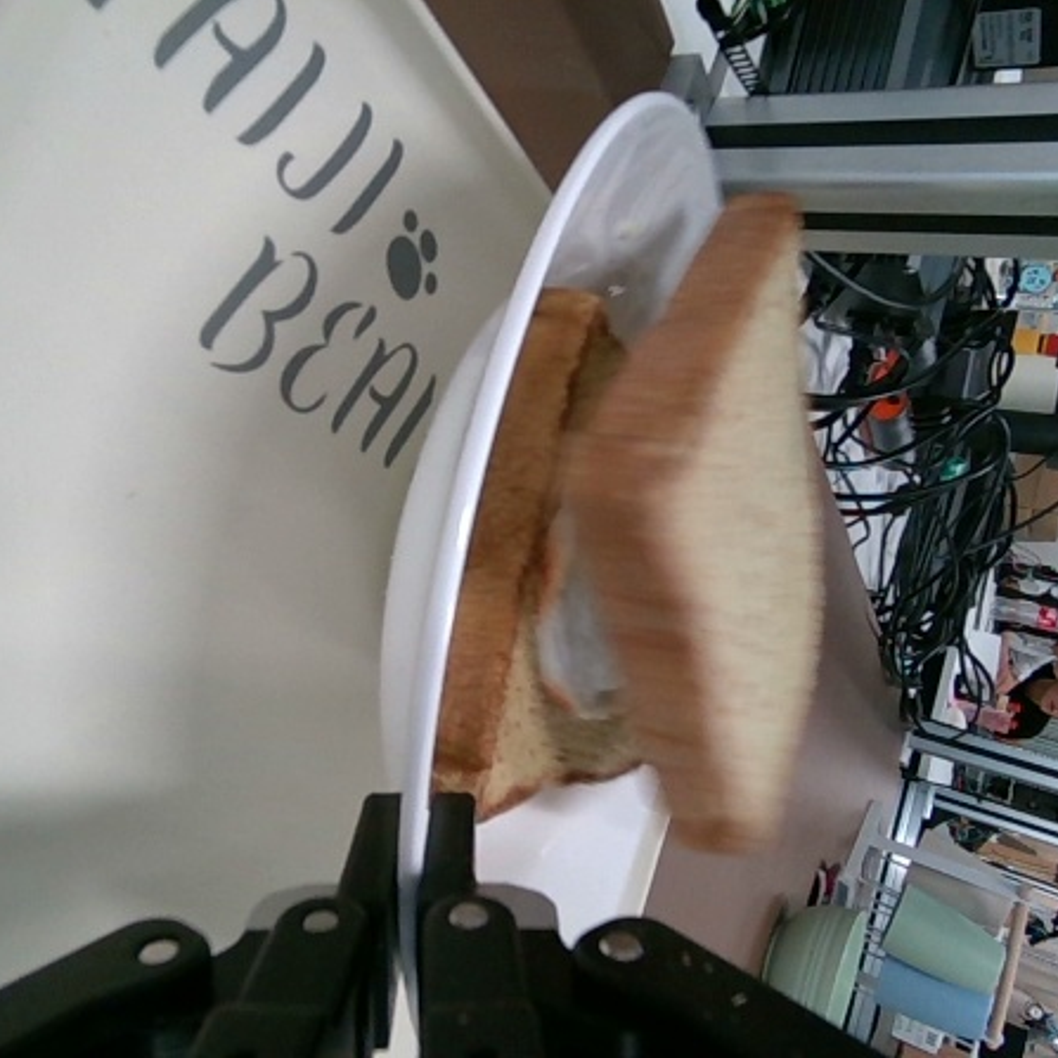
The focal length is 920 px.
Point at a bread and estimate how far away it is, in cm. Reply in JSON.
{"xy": [689, 467], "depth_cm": 15.6}
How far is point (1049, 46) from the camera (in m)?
0.432
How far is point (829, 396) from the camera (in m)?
0.547
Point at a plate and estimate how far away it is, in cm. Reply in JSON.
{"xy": [633, 211], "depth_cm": 19.8}
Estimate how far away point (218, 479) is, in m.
0.178
